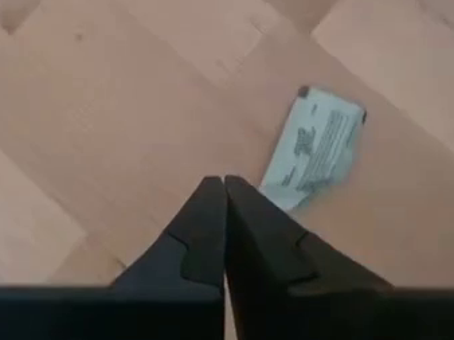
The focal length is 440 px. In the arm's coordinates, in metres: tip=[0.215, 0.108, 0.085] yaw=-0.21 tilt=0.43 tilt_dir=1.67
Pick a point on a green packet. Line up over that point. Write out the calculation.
Green packet: pixel (312, 155)
Spot straight below the gripper: (231, 175)
Error right in the picture ≈ 0.039 m
Error up in the picture ≈ 0.010 m
Picture right, in the arm's axes = (cos(yaw), sin(yaw)) = (cos(-0.21), sin(-0.21)) = (0.978, -0.208)
Picture up, in the arm's axes = (-sin(yaw), cos(yaw)) = (0.208, 0.978)
Move = error right · picture right + error up · picture up = 0.039 · (0.978, -0.208) + 0.010 · (0.208, 0.978) = (0.040, 0.002) m
New position = tip + move = (0.215, 0.108) + (0.040, 0.002) = (0.255, 0.110) m
Distance to move = √(0.040² + 0.002²) = 0.040 m
Lined up already (within 0.02 m)? 0.040 ≥ 0.02, so no
